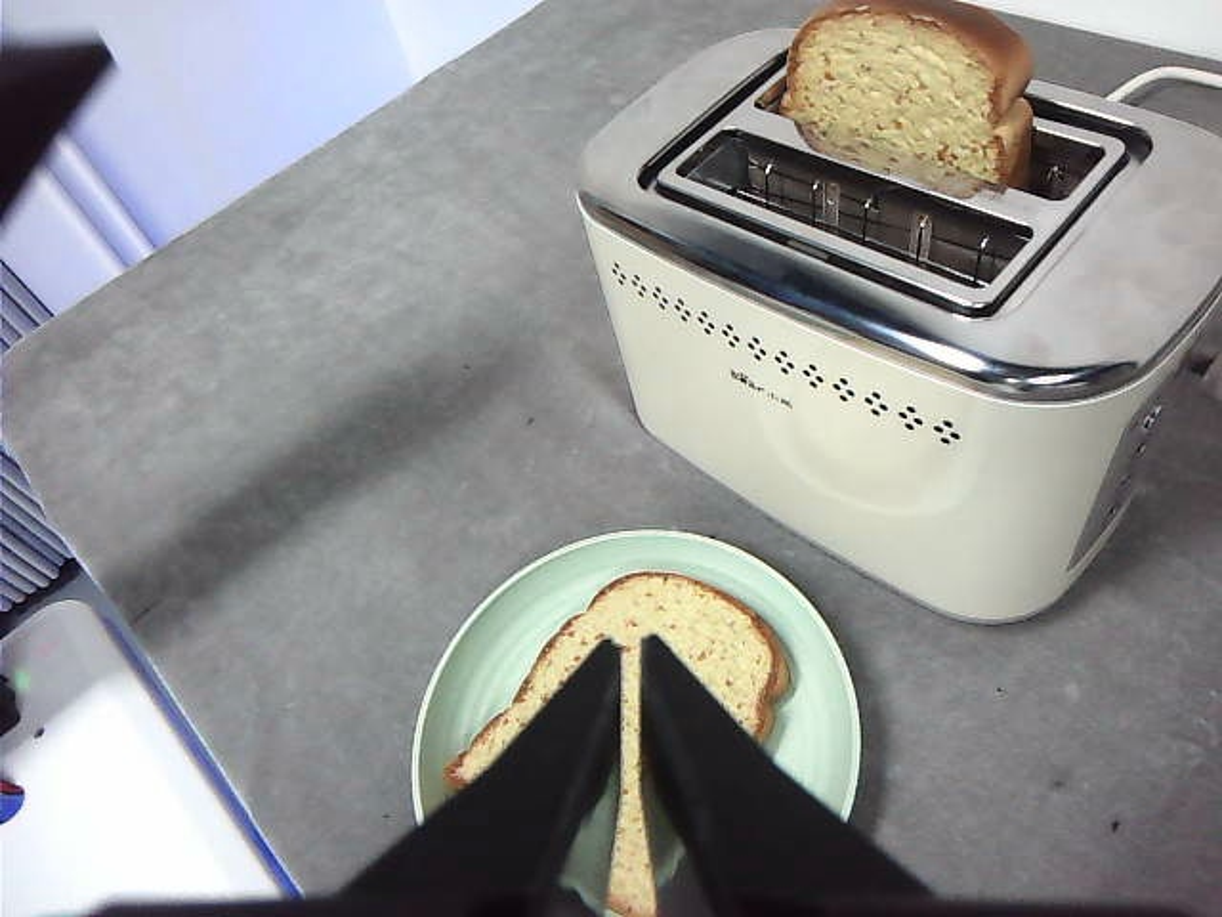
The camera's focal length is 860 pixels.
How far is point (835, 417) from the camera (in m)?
0.339
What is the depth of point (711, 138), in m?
0.378
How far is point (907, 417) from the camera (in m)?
0.309
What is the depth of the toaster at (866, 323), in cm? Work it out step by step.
Physical size ≈ 23.4 cm
Edges: (604, 295), (1183, 357)
Size in the image = sqrt((1183 - 604)^2 + (357 - 295)^2) = 582 px
Depth = focal length * physical size / size in the image = 860 * 23.4 / 582 = 34.6 cm
